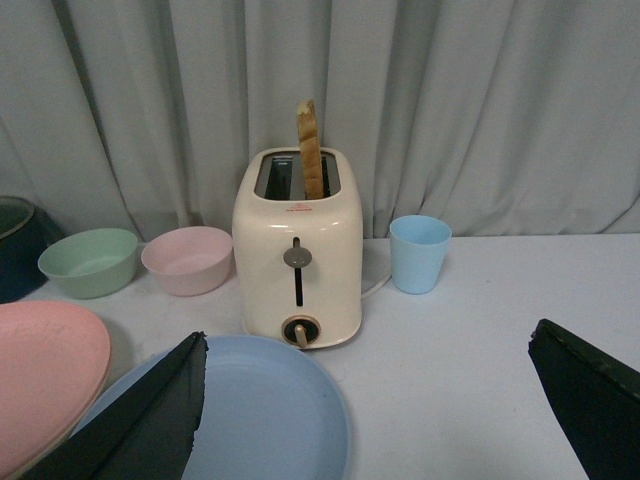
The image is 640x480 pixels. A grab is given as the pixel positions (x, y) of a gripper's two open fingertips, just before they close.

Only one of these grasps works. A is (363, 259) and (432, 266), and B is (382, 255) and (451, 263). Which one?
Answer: B

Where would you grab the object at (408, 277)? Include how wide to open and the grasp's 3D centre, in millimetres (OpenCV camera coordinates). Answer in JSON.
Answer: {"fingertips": [[383, 255], [452, 262]], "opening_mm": 84, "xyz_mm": [120, 18, 493]}

